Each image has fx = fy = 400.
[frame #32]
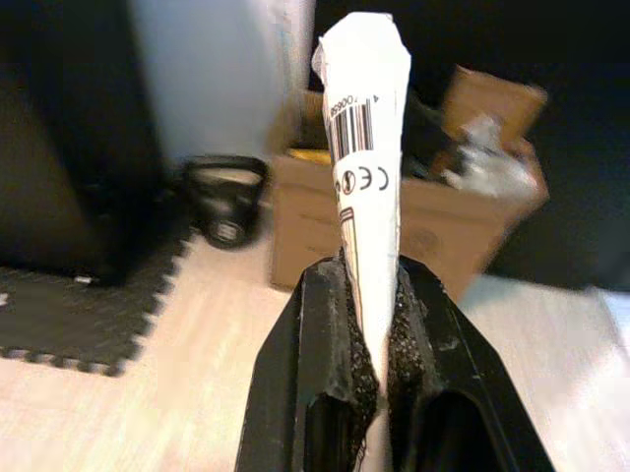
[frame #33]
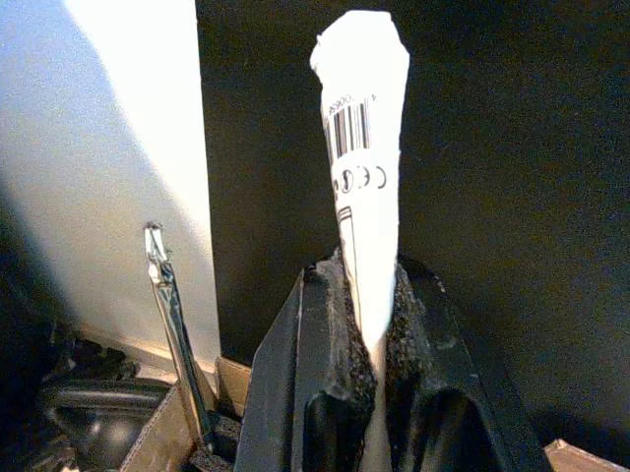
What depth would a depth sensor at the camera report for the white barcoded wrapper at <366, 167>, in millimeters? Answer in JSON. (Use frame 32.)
{"result_mm": 80}
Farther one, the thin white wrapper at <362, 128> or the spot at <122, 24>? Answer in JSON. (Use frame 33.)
{"result": "spot at <122, 24>"}
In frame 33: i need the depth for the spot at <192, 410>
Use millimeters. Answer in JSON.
{"result_mm": 425}
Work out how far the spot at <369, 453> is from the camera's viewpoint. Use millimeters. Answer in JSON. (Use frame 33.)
{"result_mm": 68}
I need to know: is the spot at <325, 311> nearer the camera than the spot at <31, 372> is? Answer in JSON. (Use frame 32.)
{"result": true}
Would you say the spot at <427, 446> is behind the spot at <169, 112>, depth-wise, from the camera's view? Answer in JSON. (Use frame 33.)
{"result": false}
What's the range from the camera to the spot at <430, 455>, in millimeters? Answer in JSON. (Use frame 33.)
{"result_mm": 64}
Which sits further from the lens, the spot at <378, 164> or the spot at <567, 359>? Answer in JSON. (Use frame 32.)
{"result": "spot at <567, 359>"}
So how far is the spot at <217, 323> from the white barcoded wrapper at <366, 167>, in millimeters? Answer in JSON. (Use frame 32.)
{"result_mm": 839}
